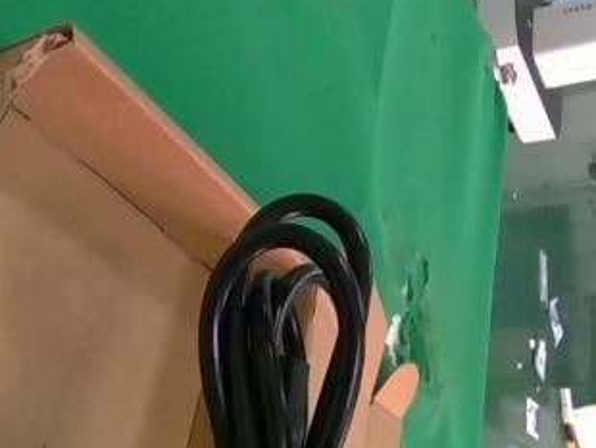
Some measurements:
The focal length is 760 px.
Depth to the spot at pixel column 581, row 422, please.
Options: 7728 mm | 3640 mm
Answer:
3640 mm
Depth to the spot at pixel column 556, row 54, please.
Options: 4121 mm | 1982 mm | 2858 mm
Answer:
2858 mm
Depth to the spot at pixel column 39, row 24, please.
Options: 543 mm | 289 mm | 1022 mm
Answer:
289 mm
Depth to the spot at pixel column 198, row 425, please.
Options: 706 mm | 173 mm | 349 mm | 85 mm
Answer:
349 mm
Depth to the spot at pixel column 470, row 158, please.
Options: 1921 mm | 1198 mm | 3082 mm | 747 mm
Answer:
747 mm
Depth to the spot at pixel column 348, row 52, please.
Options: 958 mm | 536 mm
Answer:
536 mm
